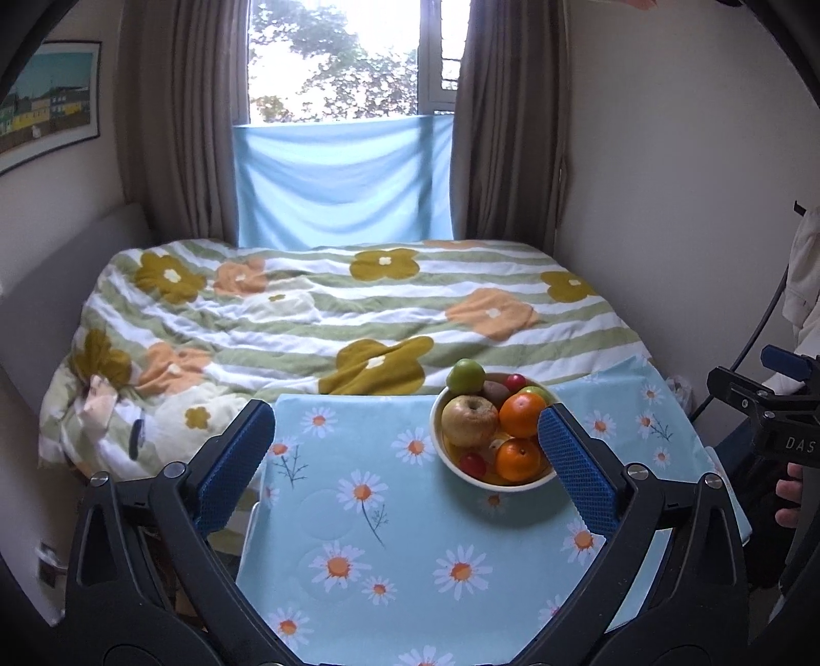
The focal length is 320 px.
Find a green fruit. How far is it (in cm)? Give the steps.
Pixel: (465, 378)
Edge pixels: (449, 372), (483, 383)
Size in pixels = sqrt((483 - 449)**2 + (383 - 372)**2) = 36 px
Real size ~ 4.8 cm
Distance = focal length * real size / size in pixels = 320 * 4.8 / 36 = 42.7 cm
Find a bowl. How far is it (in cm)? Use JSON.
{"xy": [434, 417], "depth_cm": 39.3}
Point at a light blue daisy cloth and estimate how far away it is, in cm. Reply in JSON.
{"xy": [374, 558], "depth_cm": 26.5}
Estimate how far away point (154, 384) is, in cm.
64.2
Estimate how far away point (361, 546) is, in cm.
27.7
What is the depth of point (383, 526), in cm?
30.0
